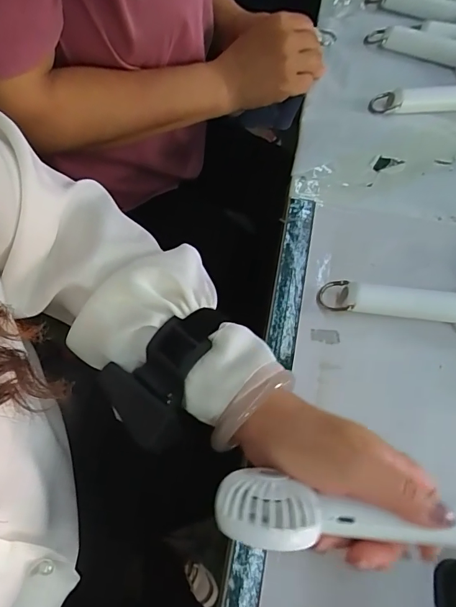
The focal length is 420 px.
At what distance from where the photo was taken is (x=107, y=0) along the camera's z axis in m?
0.33

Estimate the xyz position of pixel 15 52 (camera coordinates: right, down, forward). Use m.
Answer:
(-0.162, -0.189, 0.307)

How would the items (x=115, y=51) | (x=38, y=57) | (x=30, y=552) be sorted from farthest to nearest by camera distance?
(x=115, y=51) > (x=38, y=57) > (x=30, y=552)

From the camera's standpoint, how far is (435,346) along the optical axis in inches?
14.41

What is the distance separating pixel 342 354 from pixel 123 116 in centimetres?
29.7

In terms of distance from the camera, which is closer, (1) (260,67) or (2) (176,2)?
(2) (176,2)

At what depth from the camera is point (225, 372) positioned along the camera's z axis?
0.26m

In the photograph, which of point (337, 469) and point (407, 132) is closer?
point (337, 469)

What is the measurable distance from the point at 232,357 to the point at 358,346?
0.14 metres

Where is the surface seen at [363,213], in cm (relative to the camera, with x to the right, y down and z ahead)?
(12.5, -8.5, 42.8)

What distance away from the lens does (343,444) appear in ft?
0.77

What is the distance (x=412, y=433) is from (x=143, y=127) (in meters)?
0.37

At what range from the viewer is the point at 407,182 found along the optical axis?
0.45 metres

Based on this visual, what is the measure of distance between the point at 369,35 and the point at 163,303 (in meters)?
0.50

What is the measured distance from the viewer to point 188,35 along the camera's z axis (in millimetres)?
433

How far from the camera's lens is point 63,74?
36.4 cm

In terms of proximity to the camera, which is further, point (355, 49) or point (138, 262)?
point (355, 49)

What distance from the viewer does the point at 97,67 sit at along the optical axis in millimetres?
397

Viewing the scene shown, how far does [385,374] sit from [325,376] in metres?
0.05

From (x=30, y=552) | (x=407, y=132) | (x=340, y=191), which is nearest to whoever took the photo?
(x=30, y=552)

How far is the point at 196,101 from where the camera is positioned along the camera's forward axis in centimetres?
44.3

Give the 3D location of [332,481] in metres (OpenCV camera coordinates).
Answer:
(0.056, 0.100, 0.235)

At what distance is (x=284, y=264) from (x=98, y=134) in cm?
22.0
